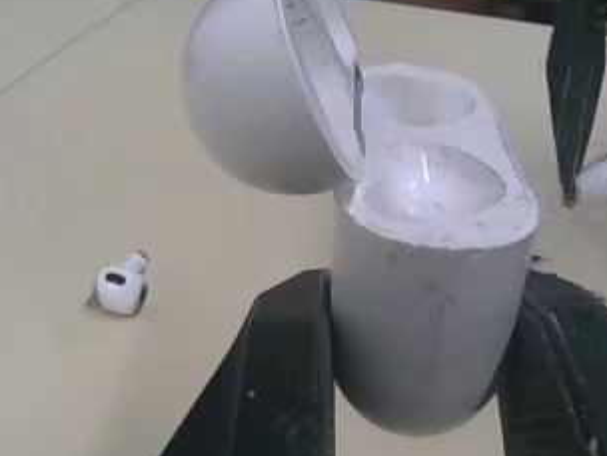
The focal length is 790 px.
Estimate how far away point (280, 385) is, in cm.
6.9
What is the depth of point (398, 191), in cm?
7.8
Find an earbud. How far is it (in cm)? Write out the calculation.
Pixel: (120, 287)
Edge pixels: (118, 314), (122, 261)
Span in the image = √((122 - 118)² + (314 - 261)²) = 53 px
Actual span ≈ 1.8 cm
Distance = focal length · actual span / span in the image = 790 · 1.8 / 53 = 26.8 cm
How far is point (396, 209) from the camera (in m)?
0.075
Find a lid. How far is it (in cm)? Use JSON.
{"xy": [272, 85], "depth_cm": 7.0}
